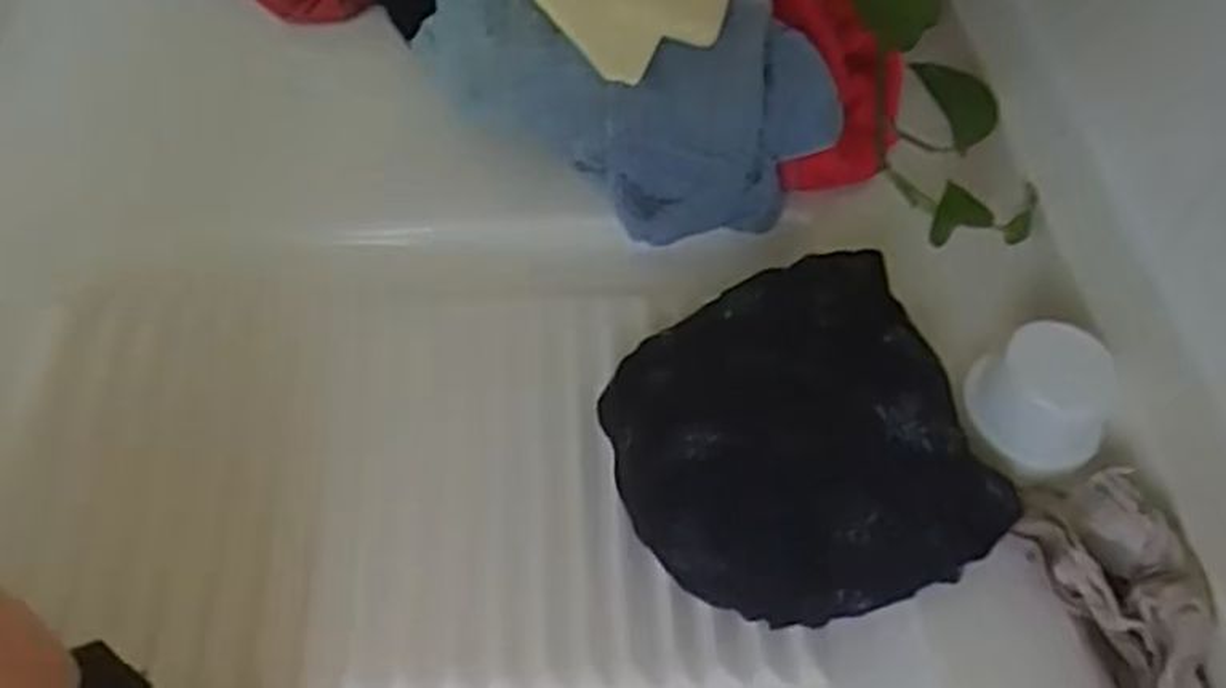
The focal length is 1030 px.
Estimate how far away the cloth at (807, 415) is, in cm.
40.3
